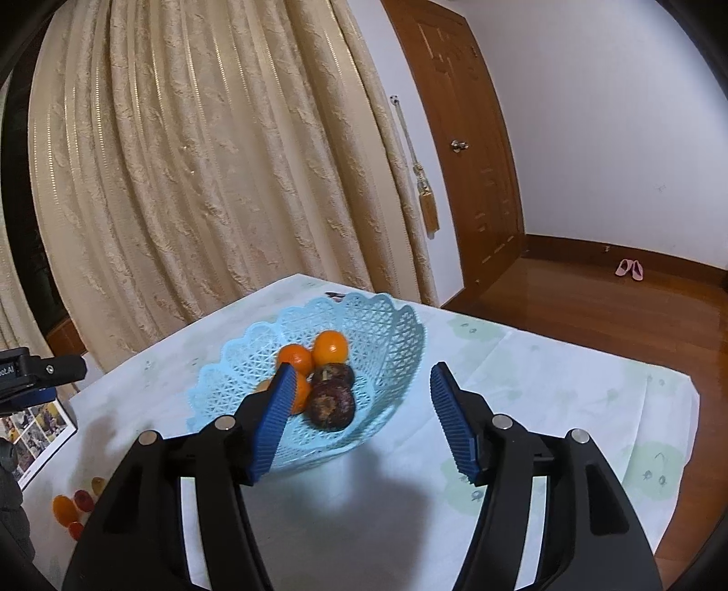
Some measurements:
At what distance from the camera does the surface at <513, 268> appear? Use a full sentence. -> The camera is separated from the surface at <513, 268> by 200.1 cm.
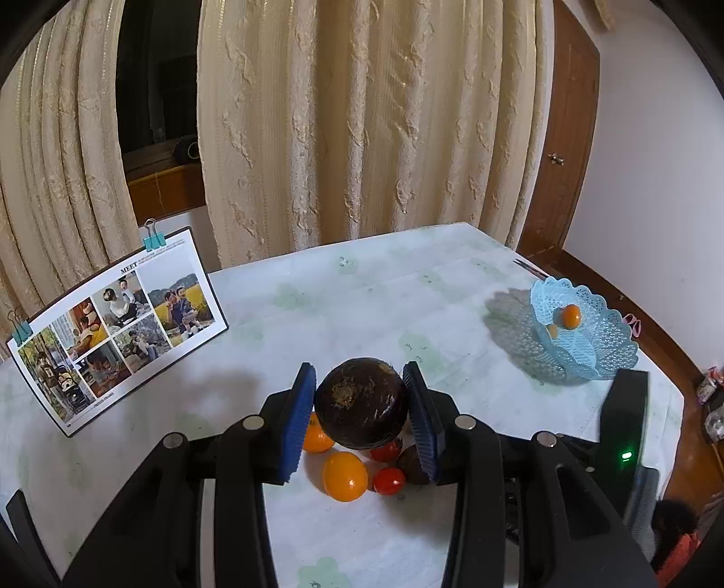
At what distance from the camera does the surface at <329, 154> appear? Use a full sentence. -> The camera is separated from the surface at <329, 154> by 62.4 cm.
